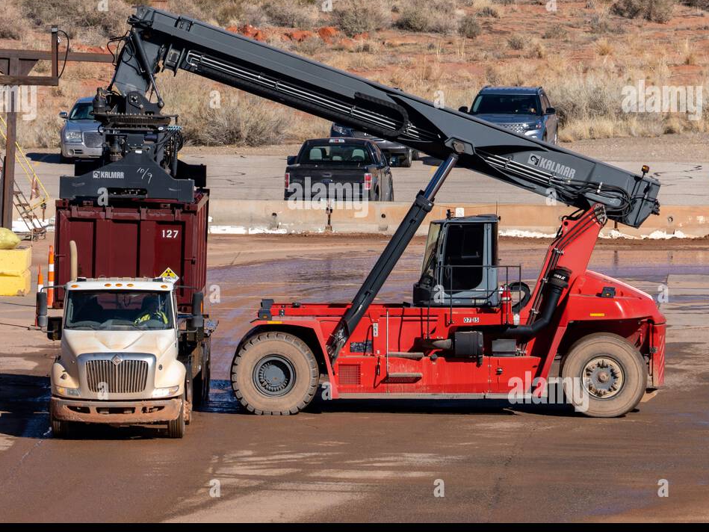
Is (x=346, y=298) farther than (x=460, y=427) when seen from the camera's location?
Yes

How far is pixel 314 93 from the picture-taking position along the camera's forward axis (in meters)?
17.8

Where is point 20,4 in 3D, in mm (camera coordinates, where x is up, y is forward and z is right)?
(11986, 64016, -15333)

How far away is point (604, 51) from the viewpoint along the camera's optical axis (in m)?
59.2

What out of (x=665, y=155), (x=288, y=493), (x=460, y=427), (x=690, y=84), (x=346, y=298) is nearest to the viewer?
(x=288, y=493)

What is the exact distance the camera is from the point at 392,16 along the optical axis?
211 feet

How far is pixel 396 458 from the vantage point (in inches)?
598

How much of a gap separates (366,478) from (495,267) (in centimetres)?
422

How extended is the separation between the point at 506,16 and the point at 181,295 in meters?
47.7

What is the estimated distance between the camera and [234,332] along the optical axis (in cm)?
2311

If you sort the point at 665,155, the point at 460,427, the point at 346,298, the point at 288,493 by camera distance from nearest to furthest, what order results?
the point at 288,493 → the point at 460,427 → the point at 346,298 → the point at 665,155

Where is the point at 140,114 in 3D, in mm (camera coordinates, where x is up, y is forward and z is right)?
(1884, 17428, -2662)

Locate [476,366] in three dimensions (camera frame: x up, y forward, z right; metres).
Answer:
(-1.22, 17.21, 1.48)

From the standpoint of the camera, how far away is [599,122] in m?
48.5

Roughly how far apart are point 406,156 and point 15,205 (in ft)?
44.7

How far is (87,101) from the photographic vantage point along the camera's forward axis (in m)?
42.8

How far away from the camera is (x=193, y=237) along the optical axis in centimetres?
1916

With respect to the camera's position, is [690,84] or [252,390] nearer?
[252,390]

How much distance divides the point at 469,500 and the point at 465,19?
2022 inches

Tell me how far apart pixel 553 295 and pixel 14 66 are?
15.3m

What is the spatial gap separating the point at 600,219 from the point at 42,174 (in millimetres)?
26166
